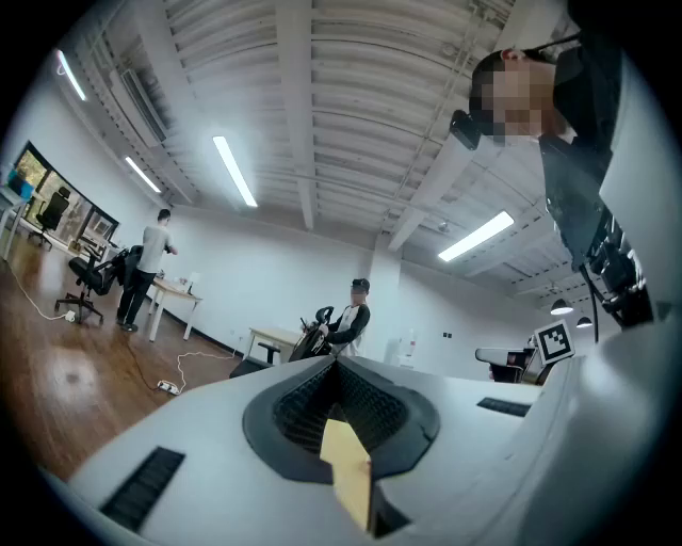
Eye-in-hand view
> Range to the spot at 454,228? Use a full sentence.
From the look of it, the spot at 454,228 is 2.21 m from the camera.
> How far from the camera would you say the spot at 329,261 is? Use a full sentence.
The photo places the spot at 329,261 at a depth of 2.80 m.
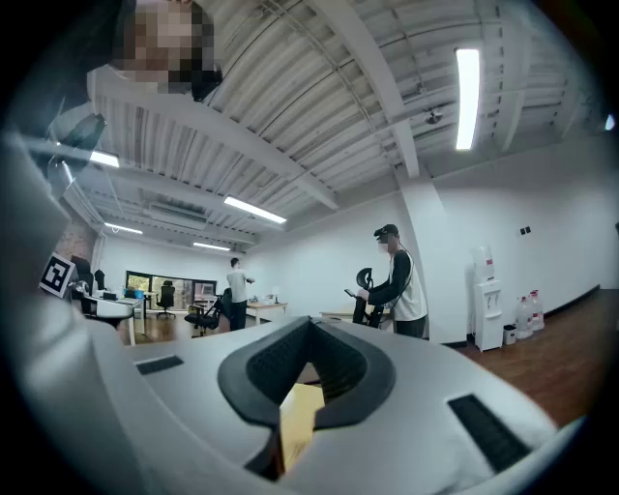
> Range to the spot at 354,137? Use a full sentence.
From the look of it, the spot at 354,137 is 1.65 m from the camera.
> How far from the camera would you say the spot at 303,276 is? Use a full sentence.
The photo places the spot at 303,276 at a depth of 3.24 m.
